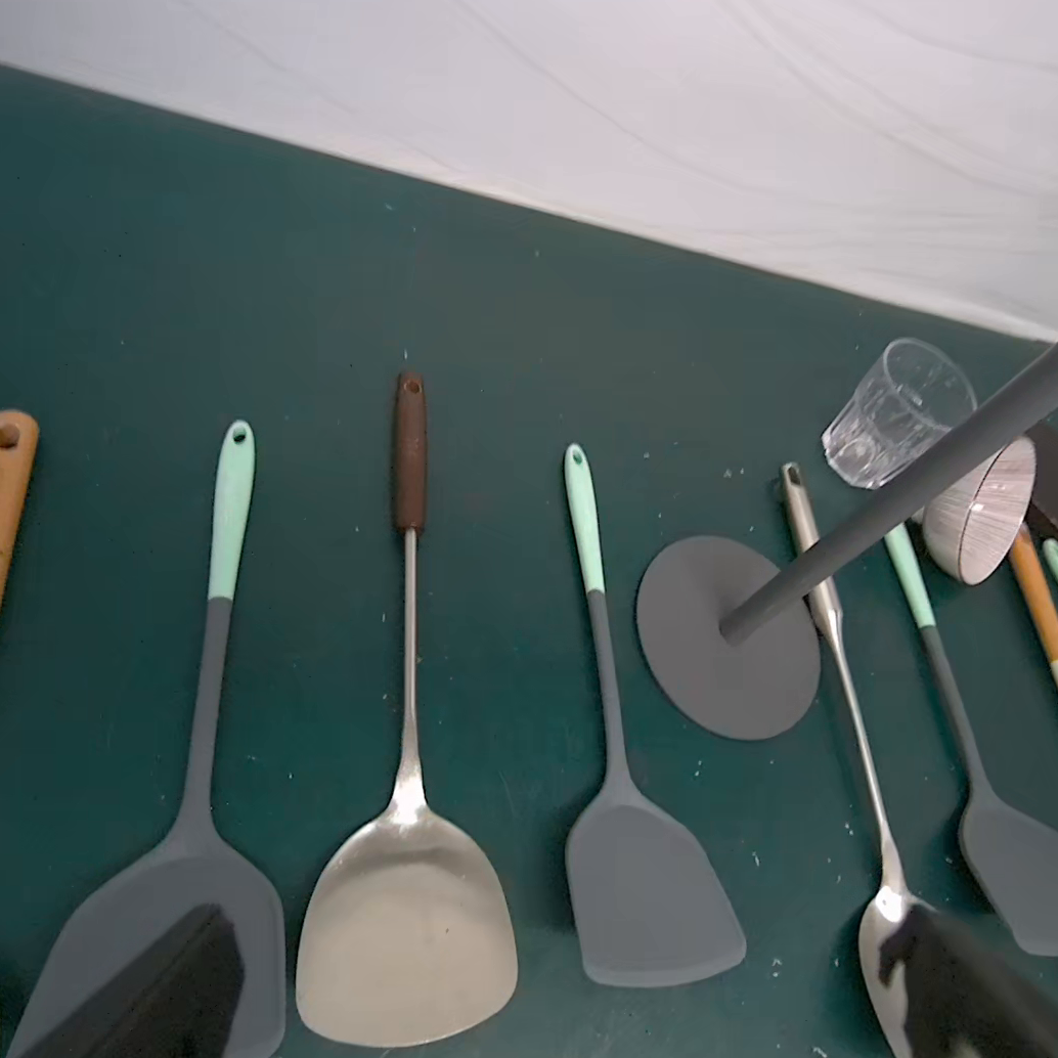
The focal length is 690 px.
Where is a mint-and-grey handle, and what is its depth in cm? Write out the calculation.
Position in the image: (241, 452)
Endpoints: (193, 830), (243, 422)
Size in pixels = sqrt((243 - 193)^2 + (830 - 422)^2) = 411 px
Real size ≈ 22.2 cm
Distance = focal length * real size / size in pixels = 690 * 22.2 / 411 = 37.3 cm
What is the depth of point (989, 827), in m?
0.46
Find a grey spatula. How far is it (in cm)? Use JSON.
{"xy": [651, 905], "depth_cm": 37.6}
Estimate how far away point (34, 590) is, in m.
0.35
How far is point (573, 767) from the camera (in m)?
0.40
